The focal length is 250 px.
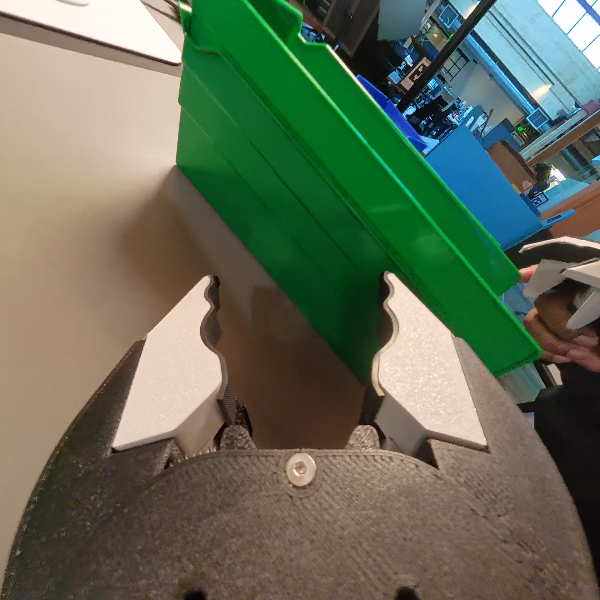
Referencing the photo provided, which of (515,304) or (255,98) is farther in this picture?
(515,304)

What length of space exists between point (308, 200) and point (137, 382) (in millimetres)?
137

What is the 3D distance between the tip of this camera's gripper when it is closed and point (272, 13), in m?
0.20

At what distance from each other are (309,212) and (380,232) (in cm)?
4.9

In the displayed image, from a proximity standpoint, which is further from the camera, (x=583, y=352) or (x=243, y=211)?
(x=583, y=352)

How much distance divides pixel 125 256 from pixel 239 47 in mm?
140

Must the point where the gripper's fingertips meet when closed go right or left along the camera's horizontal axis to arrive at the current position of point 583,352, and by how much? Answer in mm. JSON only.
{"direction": "right", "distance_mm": 278}

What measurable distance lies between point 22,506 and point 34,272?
106 mm

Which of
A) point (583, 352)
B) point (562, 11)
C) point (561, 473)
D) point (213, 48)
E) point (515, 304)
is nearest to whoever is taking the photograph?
point (213, 48)

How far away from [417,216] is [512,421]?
10.2 centimetres

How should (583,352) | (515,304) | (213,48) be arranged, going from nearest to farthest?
1. (213,48)
2. (583,352)
3. (515,304)

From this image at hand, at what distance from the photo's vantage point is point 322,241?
0.565 feet

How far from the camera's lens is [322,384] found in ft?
0.66

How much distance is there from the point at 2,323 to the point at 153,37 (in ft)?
1.22

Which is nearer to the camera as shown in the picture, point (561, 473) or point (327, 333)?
point (327, 333)

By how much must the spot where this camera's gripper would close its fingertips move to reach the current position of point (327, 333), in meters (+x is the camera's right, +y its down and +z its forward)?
(0.024, 0.045, 0.065)

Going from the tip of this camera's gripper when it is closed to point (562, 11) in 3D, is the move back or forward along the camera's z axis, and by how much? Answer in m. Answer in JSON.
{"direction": "forward", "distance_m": 3.961}

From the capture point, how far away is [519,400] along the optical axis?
185.9 centimetres

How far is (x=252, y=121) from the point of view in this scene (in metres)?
0.16

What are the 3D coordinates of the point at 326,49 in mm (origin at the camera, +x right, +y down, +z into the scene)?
(21, -200, 201)

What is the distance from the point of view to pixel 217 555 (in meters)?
0.04

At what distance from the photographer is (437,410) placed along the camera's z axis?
6.5 centimetres

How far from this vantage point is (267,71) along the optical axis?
138mm

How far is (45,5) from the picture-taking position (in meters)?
0.22

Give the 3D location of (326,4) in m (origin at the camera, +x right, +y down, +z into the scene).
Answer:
(0.200, -2.257, 1.925)

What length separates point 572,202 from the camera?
125.5cm

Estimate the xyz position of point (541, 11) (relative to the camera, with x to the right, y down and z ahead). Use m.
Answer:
(4.028, -4.809, 4.195)
